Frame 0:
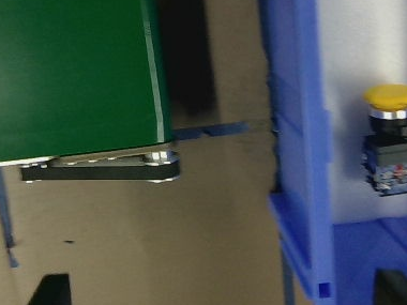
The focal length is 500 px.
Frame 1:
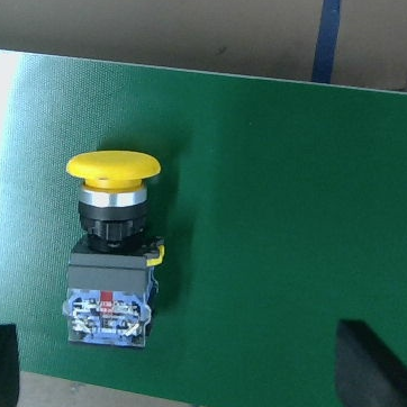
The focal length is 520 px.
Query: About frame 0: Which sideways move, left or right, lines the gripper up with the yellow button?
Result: right
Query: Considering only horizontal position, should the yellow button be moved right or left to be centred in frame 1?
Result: right
